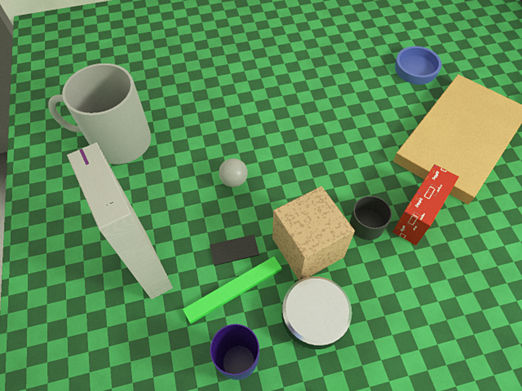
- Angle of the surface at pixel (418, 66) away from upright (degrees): 90
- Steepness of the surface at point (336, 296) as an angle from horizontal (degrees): 0
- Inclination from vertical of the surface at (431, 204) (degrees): 90
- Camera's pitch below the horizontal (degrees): 60
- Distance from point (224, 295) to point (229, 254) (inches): 2
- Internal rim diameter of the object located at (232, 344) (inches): 2
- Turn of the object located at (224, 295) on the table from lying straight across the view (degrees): 32
